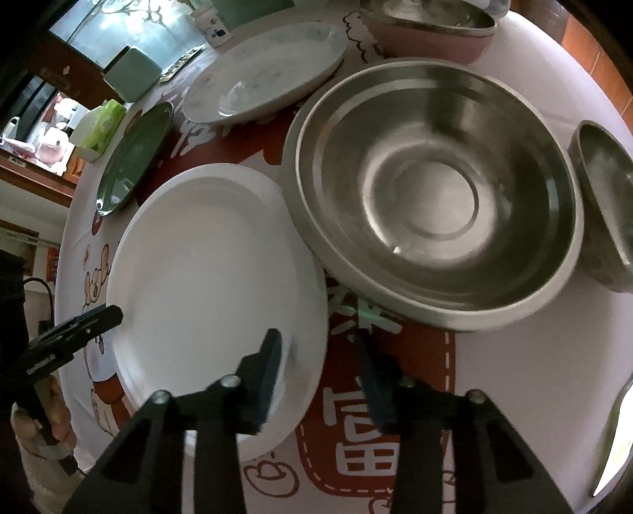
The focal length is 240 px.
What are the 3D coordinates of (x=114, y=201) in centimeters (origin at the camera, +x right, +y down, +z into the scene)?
(-28.3, -10.0, 23.8)

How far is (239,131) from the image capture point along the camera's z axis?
0.604 ft

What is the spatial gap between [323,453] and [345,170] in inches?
6.70

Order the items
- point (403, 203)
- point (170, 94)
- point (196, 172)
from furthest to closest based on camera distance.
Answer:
point (170, 94) → point (196, 172) → point (403, 203)

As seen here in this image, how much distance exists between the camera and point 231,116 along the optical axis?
14.8 cm

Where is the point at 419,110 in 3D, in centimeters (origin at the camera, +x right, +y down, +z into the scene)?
(6.3, -10.0, 11.5)

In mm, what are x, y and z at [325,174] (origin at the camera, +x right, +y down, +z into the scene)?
(4, -48, 112)

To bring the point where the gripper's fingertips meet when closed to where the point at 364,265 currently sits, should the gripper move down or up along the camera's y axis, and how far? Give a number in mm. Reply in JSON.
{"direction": "up", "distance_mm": 39}

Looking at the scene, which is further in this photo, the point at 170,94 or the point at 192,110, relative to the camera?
the point at 170,94

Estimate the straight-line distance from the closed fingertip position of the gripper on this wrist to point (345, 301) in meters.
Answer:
0.025

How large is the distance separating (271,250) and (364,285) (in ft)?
0.243

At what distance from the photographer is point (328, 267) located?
88 millimetres

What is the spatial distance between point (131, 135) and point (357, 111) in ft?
1.161

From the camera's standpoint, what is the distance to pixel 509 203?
0.344 ft

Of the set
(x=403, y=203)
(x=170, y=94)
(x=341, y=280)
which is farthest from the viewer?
(x=170, y=94)

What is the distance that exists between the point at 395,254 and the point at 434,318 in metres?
0.058

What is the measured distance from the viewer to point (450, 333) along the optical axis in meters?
0.115

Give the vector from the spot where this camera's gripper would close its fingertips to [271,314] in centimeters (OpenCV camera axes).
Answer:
(-2.8, -1.2, 0.8)

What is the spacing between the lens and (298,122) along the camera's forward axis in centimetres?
10.4

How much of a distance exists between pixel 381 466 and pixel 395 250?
13.3 cm

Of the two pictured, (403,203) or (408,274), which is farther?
(403,203)

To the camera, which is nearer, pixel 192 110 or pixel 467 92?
pixel 467 92

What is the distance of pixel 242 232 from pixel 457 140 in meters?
0.154

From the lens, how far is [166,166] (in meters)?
0.209

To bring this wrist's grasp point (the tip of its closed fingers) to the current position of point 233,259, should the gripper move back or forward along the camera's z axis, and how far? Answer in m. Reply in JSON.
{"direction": "forward", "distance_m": 0.025}

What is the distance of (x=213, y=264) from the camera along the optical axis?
0.159 meters

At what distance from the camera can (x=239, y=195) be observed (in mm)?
149
